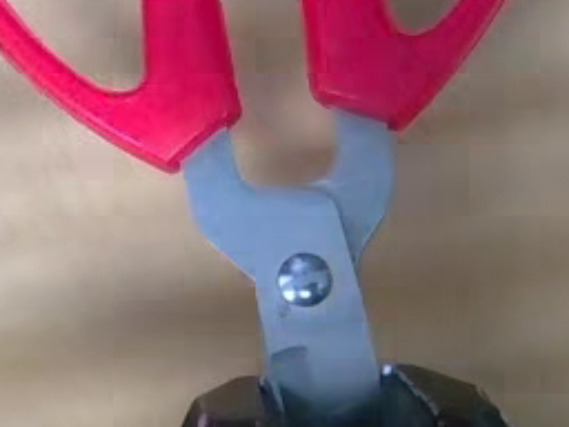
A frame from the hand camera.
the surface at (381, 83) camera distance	4 inches
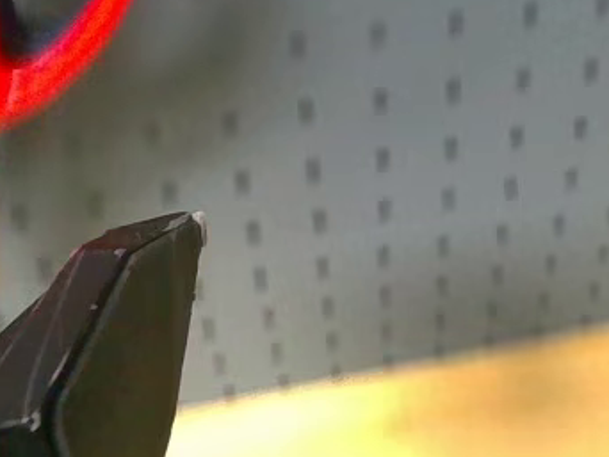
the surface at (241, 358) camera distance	12 inches
